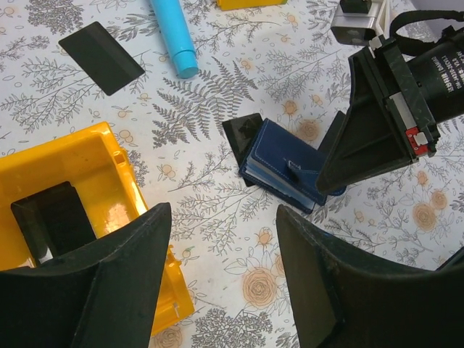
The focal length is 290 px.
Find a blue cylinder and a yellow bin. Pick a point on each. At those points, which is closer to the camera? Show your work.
Blue cylinder: pixel (174, 36), depth ≈ 32.4 cm
Yellow bin: pixel (79, 156), depth ≈ 24.3 cm
Depths: 24.3 < 32.4
Closer: yellow bin
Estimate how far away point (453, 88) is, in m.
0.198
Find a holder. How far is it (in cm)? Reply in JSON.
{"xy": [286, 163], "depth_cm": 31.7}
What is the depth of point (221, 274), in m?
0.301
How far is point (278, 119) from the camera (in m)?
0.366
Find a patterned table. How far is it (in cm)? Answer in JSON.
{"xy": [217, 93], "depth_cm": 35.3}
